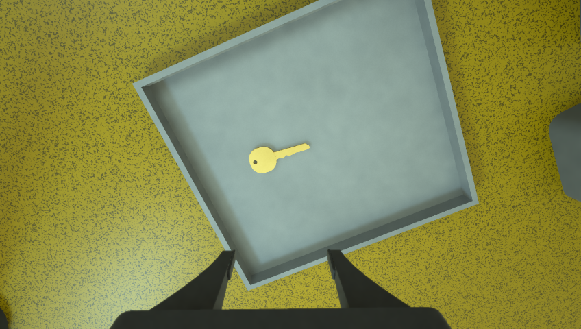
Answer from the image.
What's the as-the-crow-flies distance from the tray located at (331, 103) to the key located at (270, 157)? In metres, please. 0.073
the key located at (270, 157) or point (304, 272) nearer to camera key located at (270, 157)
Which one's nearer, point (374, 260) or the tray located at (331, 103)? tray located at (331, 103)
Please estimate how far point (308, 232) lies from point (536, 304). In metres, please. 0.288
How far off is point (318, 70) from whoever took this picture? In metres, please. 0.263
